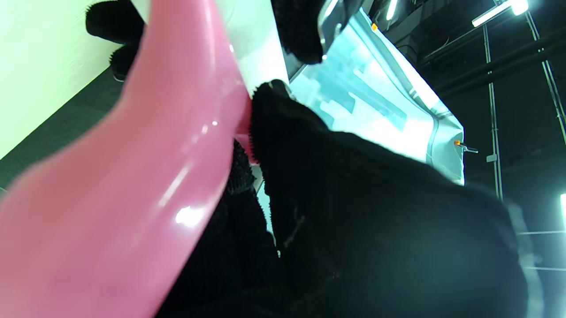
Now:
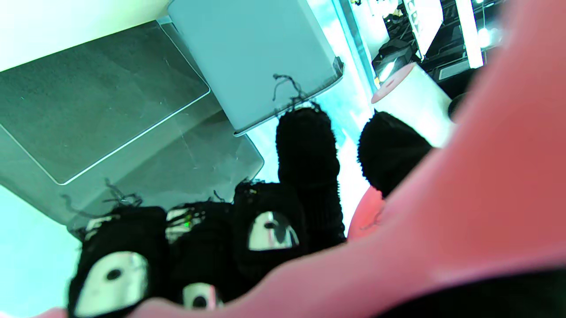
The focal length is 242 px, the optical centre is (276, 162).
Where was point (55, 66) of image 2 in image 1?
[51, 132]
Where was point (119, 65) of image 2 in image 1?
[106, 111]
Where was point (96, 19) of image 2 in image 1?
[61, 81]
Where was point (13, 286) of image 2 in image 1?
out of view
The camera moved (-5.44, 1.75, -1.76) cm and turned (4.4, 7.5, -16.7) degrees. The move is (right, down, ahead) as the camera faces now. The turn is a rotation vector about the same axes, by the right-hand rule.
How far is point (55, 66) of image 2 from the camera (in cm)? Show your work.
Match in image 1: (51, 132)
Lens distortion: small
With the camera's turn undone = (51, 132) rotated by (-4.4, -7.5, 16.7) degrees = (8, 72)
Shift in x = 8 - 55 = -47 px
Pixels from centre = 8 - 276 = -268 px
Depth = (focal length × move right - pixels from centre × move ahead) / shift = (242 × (-5.44) - (-268) × (-1.76)) / (-47) = (-1316.48 - 471.68) / (-47) = -1788.16 / (-47) = 38.0 cm
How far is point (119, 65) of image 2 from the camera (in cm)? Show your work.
Match in image 1: (106, 111)
Lens distortion: small
With the camera's turn undone = (106, 111) rotated by (-4.4, -7.5, 16.7) degrees = (81, 71)
Shift in x = 81 - 119 = -38 px
Pixels from centre = 81 - 276 = -195 px
Depth = (focal length × move right - pixels from centre × move ahead) / shift = (242 × (-5.44) - (-195) × (-1.76)) / (-38) = (-1316.48 - 343.2) / (-38) = -1659.68 / (-38) = 43.7 cm
